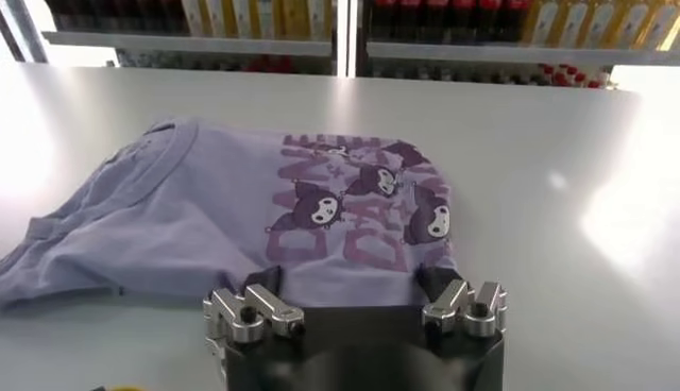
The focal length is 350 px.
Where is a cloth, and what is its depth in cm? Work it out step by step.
Pixel: (214, 203)
Endpoints: (57, 211), (449, 213)
Size in the image = √((449 - 57)² + (213 - 211)²) = 392 px
Physical size ≈ 28.0 cm
Depth = focal length · physical size / size in the image = 350 · 28.0 / 392 = 25.0 cm
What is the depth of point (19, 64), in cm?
55.5
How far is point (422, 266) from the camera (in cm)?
21.6
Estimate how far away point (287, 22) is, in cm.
100.8
